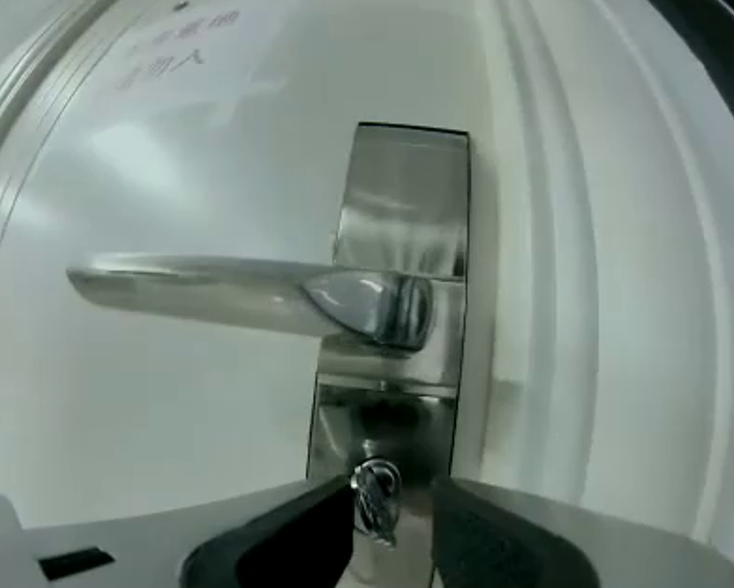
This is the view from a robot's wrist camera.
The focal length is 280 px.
Is the separation between the spot at (244, 230) and the camera under 26 cm?
Answer:
Yes.
How much distance separates the camera from the spot at (519, 232)?
Answer:
12.6 cm.
what is distance of the steel lock plate seen at (398, 295) to the camera
Answer:
7.7 cm.
For the key seen at (374, 500) and the lever handle seen at (222, 292), which is farther from the camera?
Answer:
The key.
Please tell me the depth of the spot at (477, 154) as seen from the camera.
Answer:
15.9 cm.
What's the extra depth of the spot at (365, 109) beyond the spot at (477, 171)?
Answer:
2.5 cm.
How far away does the spot at (156, 177) sit from the point where this was shot?
Answer:
18.3 cm.
